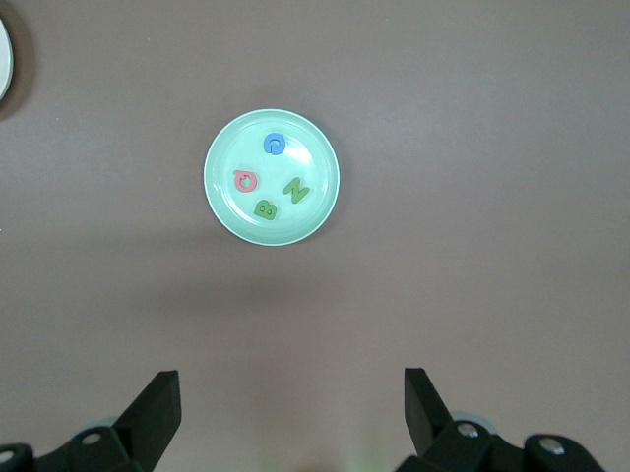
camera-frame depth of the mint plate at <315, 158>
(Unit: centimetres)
Approximately 56.9 cm
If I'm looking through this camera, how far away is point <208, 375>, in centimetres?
Approximately 63.5 cm
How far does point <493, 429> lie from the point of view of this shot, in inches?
Approximately 25.4 in
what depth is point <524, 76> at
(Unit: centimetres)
Approximately 55.2 cm
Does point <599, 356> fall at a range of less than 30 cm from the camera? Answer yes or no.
No
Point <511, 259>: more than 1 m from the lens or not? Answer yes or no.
No
